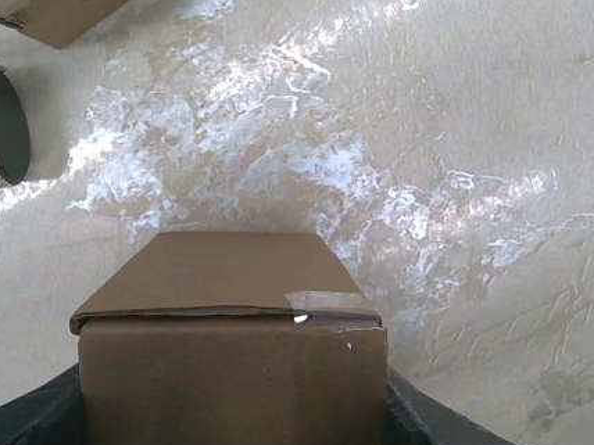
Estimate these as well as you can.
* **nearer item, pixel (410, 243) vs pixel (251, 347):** pixel (251, 347)
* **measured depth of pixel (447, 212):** 8 in
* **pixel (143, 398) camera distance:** 4 in
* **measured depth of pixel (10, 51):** 7 in
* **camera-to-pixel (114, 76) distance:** 7 in
